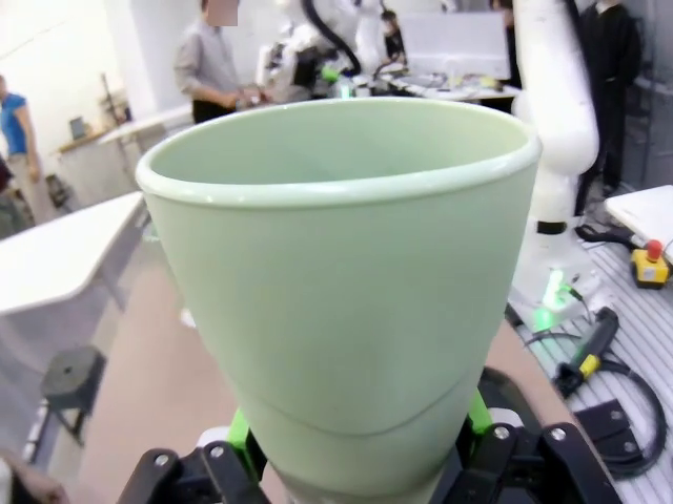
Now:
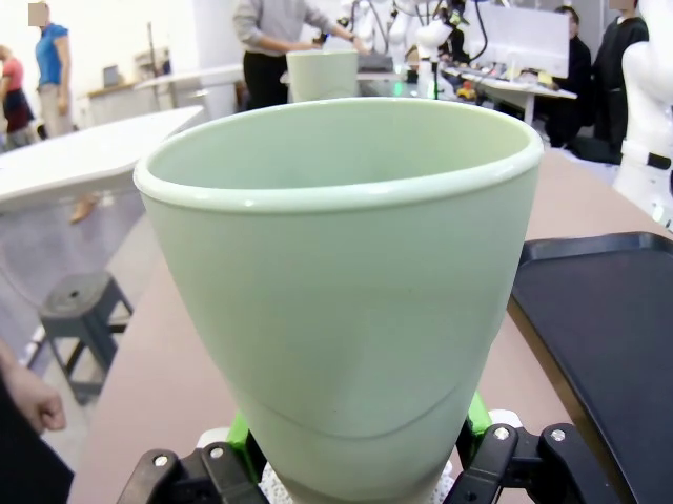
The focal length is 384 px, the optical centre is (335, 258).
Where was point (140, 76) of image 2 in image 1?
[105, 123]
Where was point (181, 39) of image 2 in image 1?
[134, 83]
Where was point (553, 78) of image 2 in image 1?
[496, 80]
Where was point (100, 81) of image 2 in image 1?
[68, 133]
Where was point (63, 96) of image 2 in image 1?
[33, 164]
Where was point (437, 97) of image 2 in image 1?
hidden
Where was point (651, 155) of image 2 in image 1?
[540, 223]
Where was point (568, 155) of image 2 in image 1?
hidden
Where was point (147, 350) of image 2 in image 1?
[89, 487]
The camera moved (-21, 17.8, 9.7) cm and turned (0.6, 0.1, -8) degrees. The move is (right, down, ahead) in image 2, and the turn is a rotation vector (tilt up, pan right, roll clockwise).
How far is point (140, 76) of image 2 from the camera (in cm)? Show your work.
Match in image 1: (105, 123)
Lens distortion: too large to triangulate
Estimated depth ~ 390.0 cm
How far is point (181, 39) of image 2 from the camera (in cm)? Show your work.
Match in image 1: (134, 83)
Lens distortion: too large to triangulate
Estimated depth ~ 291.8 cm
